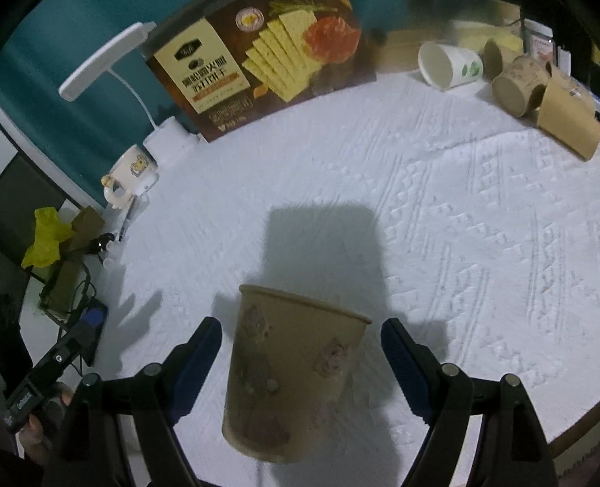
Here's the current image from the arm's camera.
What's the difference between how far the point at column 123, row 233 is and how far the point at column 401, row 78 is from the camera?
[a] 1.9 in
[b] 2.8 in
[b] 2.8 in
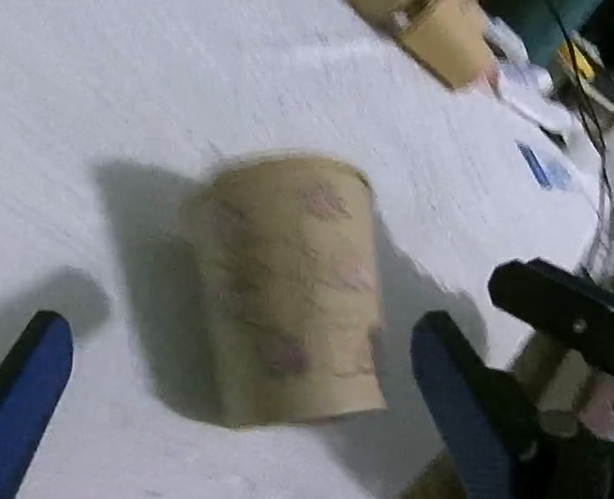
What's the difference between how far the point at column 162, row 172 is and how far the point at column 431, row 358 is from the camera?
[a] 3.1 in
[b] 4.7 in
[b] 4.7 in
